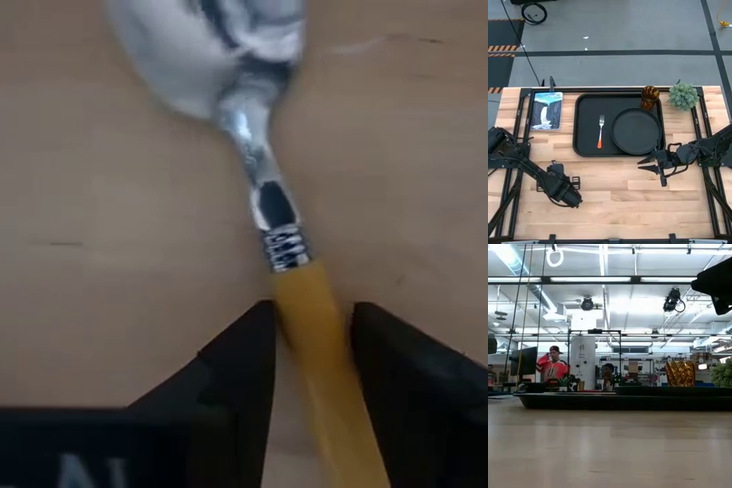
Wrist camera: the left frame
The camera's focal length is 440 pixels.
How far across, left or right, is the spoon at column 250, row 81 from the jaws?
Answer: 17 mm left
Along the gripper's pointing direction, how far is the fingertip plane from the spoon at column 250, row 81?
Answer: 8 mm
